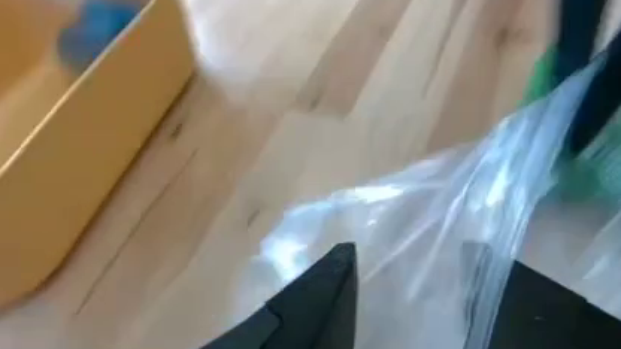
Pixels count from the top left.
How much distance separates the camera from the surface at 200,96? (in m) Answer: 0.377m or so.
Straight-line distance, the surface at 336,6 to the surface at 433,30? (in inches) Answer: Somewhere around 3.6in.
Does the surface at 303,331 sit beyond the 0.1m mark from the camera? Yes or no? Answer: No.
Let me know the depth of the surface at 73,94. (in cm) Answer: Looks like 27.1cm.
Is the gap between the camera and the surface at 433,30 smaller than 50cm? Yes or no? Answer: Yes.
